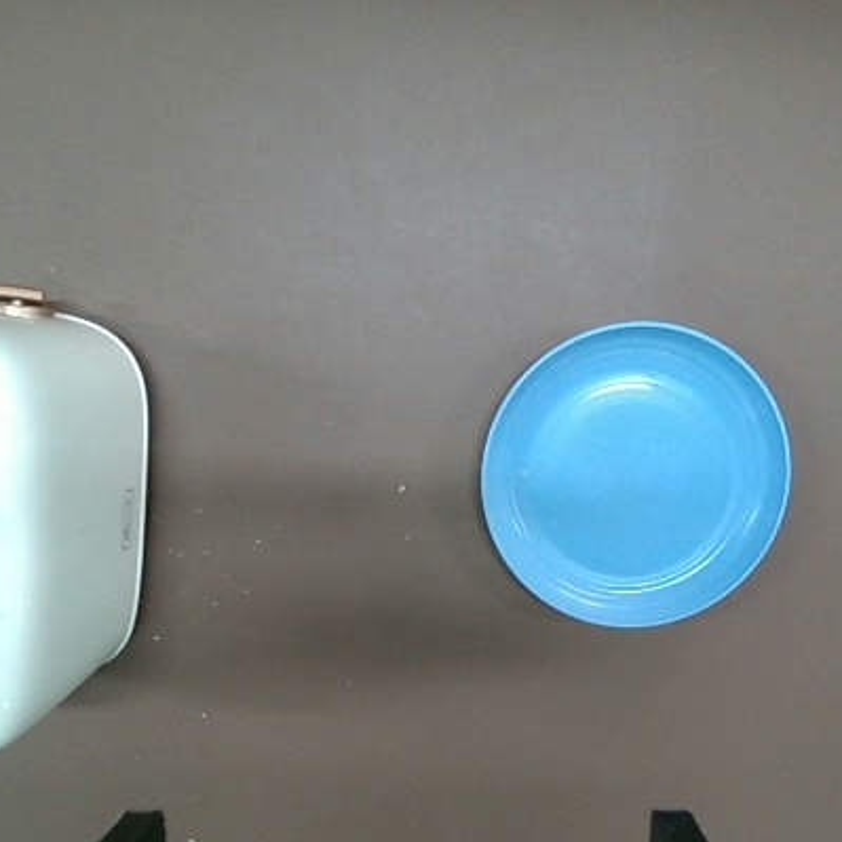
Input: Tapping the white toaster on its left edge sends it which way, away from the centre or toward the centre of the image?
Output: Toward the centre.
Input: From the camera's view, if the gripper moved a little leftward, would the space between it and the white toaster get larger or smaller?
Output: Smaller.
